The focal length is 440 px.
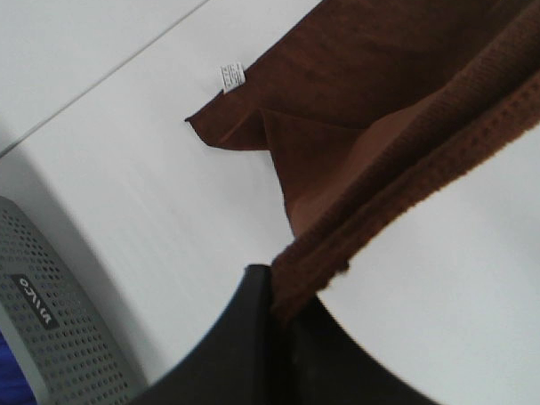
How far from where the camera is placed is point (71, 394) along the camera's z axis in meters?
0.343

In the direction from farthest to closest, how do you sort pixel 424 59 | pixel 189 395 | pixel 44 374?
pixel 424 59, pixel 44 374, pixel 189 395

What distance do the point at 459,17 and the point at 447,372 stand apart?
352 millimetres

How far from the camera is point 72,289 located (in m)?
0.450

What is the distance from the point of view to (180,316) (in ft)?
1.528

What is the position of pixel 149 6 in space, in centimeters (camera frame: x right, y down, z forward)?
(-14.6, -23.7, 52.5)

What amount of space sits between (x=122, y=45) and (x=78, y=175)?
0.537 ft

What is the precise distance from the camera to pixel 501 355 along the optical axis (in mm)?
412

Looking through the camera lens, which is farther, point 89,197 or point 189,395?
point 89,197

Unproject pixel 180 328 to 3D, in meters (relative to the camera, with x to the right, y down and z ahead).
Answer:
(-0.093, 0.130, 0.464)

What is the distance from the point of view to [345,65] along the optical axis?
46.2 cm

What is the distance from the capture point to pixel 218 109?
0.482m

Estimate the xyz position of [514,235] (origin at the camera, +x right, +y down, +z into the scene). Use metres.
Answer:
(0.233, 0.031, 0.424)

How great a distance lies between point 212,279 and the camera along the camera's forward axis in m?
0.466

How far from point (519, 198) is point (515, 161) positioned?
0.122 feet

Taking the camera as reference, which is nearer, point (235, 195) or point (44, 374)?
point (44, 374)

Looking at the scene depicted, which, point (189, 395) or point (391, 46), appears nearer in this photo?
point (189, 395)

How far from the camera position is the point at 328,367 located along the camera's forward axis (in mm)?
72

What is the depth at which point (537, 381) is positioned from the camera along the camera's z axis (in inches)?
15.90

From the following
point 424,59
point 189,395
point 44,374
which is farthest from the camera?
point 424,59

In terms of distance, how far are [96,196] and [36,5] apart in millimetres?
264

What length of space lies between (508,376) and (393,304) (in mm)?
114

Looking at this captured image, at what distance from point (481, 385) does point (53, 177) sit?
0.494m
